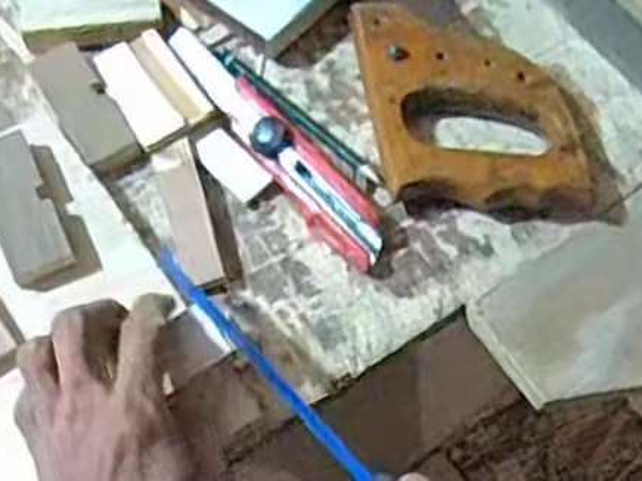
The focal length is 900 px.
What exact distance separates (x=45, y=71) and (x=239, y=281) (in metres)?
0.17

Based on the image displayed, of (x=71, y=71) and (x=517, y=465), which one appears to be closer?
(x=71, y=71)

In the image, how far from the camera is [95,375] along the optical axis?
1.228 feet

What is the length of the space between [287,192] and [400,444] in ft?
2.71

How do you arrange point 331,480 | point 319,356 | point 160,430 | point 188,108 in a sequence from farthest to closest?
point 331,480, point 188,108, point 319,356, point 160,430

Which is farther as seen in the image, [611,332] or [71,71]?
[71,71]

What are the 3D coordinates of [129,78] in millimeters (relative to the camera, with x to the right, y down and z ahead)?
(-111, -94, 516)

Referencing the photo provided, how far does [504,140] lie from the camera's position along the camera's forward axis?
0.53m

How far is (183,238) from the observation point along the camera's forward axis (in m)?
0.47

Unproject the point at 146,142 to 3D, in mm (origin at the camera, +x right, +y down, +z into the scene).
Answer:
(-97, -55, 498)

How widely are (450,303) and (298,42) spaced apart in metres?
0.19

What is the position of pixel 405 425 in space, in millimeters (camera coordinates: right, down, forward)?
(116, 256, 1247)

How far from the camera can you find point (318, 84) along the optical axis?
53.8 centimetres

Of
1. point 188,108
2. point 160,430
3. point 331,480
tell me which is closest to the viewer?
point 160,430

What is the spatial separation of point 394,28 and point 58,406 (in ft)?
0.95

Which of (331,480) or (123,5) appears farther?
(331,480)

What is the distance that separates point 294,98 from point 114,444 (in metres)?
0.26

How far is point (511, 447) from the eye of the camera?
1250mm

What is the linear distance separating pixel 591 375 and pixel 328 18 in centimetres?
26.5

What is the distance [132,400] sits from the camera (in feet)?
1.18

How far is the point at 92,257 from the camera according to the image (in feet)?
1.49

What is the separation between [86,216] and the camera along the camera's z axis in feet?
1.53

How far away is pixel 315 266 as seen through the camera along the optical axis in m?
0.48
